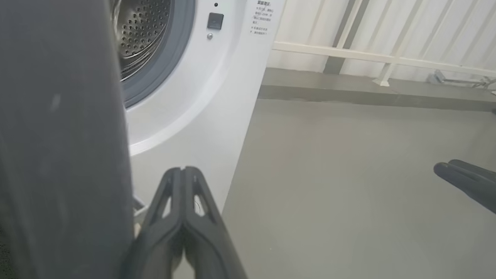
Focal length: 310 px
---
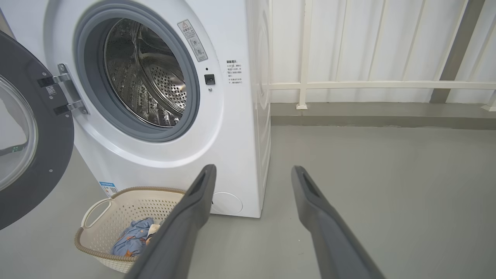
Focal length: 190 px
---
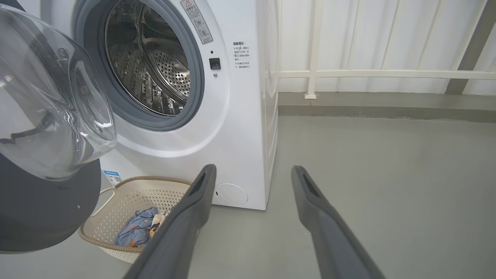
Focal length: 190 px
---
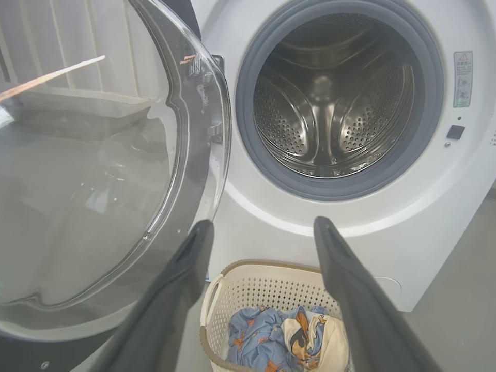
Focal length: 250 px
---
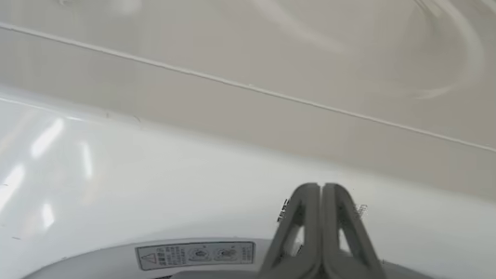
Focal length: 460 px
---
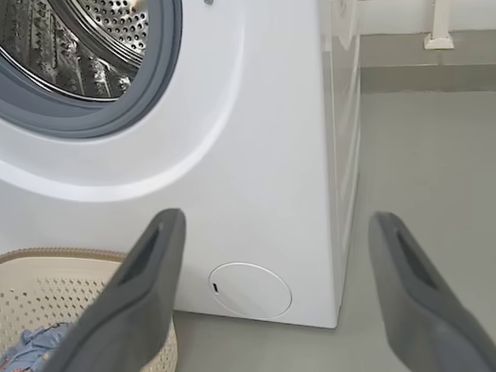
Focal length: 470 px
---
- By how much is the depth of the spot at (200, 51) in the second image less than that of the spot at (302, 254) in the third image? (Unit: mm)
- 100 millimetres
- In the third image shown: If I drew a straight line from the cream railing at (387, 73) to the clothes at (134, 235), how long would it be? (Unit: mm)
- roughly 1305 millimetres
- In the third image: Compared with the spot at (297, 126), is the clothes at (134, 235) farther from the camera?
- nope
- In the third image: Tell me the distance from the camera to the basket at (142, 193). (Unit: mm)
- roughly 621 millimetres
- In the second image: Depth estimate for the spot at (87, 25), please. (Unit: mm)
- roughly 399 millimetres
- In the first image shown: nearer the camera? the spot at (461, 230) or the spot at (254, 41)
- the spot at (254, 41)
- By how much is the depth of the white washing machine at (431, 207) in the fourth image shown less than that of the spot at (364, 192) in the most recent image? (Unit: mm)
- 402 millimetres
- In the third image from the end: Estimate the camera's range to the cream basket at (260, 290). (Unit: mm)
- roughly 579 millimetres
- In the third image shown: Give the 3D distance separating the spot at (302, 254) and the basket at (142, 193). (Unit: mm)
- roughly 511 millimetres
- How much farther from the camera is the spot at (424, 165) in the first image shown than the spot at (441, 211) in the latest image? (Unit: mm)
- 483 millimetres
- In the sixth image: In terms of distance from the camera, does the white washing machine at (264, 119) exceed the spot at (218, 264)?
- nope
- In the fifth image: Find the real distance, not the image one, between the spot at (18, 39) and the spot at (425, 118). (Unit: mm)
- roughly 238 millimetres
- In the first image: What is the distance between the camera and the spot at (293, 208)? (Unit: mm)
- roughly 855 millimetres
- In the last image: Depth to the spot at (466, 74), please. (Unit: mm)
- roughly 1067 millimetres
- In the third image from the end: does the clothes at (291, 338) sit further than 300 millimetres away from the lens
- yep
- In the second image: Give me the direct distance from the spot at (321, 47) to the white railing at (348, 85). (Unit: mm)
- roughly 263 millimetres
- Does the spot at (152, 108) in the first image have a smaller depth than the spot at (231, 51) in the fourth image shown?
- nope
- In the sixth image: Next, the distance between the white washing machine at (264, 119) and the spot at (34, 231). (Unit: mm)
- roughly 374 millimetres
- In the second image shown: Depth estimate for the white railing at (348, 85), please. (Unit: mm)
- roughly 1094 millimetres
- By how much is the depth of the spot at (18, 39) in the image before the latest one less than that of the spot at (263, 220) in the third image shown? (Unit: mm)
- 326 millimetres
